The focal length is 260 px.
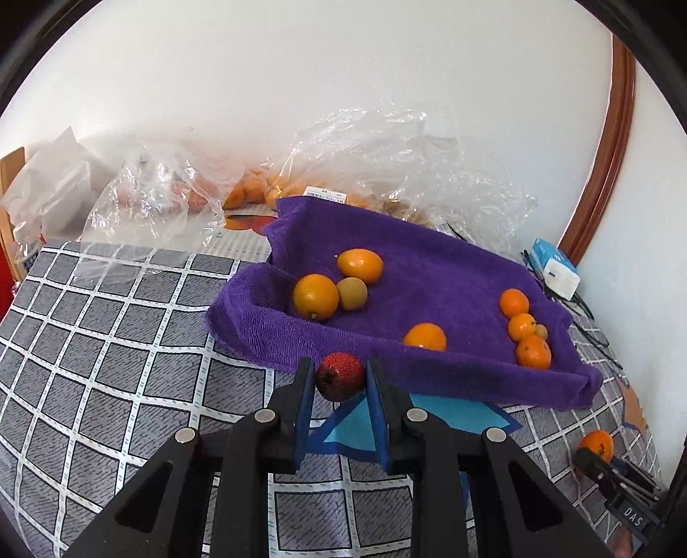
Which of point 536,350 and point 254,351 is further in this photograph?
point 536,350

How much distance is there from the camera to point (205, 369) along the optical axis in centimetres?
14.2

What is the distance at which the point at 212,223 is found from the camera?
207mm

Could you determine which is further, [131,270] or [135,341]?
[131,270]

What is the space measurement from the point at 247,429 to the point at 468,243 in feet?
1.11

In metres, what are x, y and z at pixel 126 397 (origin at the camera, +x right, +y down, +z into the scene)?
(-0.130, 0.060, 0.112)

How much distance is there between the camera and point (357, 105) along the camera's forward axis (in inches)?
13.11

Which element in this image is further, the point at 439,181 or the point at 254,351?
the point at 439,181

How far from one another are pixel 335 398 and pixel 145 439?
11.0 centimetres

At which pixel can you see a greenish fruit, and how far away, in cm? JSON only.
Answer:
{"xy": [352, 293], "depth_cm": 20.2}

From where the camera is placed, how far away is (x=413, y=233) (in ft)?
1.02

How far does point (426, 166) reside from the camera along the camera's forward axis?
14.47 inches

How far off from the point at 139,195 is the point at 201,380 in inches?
8.75

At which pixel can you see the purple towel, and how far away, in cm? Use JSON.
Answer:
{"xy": [429, 275], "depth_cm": 28.7}

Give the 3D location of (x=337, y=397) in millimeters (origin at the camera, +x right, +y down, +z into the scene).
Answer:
(-1, 44, 112)

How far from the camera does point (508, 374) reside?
0.16m

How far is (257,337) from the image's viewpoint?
0.15 meters

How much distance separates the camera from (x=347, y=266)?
23.5 cm

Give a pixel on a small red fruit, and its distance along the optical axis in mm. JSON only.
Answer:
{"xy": [340, 376], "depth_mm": 110}

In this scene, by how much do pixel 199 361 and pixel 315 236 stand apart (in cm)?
17.7
